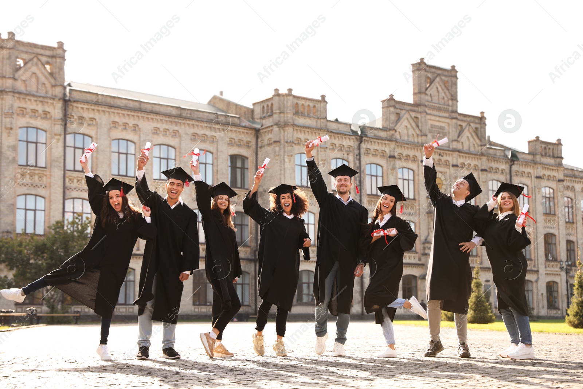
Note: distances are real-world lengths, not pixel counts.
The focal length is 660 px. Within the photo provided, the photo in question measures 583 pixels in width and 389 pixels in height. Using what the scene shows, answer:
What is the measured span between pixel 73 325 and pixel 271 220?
16.4 metres

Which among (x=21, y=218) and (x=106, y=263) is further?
(x=21, y=218)

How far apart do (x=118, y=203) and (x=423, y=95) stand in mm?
35003

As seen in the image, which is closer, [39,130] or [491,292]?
[39,130]

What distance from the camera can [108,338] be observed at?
573 inches

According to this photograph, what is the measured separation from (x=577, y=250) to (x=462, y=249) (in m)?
41.6

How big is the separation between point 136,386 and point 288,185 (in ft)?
15.4

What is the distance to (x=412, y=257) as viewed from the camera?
3944cm

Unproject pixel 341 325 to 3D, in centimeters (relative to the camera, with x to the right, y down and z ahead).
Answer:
(74, 191, 968)

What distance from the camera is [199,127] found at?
34.9 metres

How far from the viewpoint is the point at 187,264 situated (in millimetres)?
9438

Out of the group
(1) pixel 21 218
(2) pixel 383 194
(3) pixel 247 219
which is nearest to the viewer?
(2) pixel 383 194

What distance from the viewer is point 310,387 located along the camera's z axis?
6352 millimetres

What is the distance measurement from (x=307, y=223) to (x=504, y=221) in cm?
2642

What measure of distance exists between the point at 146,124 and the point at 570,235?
101 feet

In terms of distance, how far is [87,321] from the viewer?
2955cm

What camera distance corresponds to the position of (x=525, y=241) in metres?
9.48

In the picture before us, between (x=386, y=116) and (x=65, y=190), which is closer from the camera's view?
(x=65, y=190)

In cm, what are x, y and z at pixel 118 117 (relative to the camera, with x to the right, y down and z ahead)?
(-850, -377, 3266)

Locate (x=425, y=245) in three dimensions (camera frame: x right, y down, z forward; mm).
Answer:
(8086, 3094, 39938)

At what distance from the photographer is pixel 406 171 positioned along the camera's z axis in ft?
133

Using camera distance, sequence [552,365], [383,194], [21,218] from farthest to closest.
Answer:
[21,218]
[383,194]
[552,365]

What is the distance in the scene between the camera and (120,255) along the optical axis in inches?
364
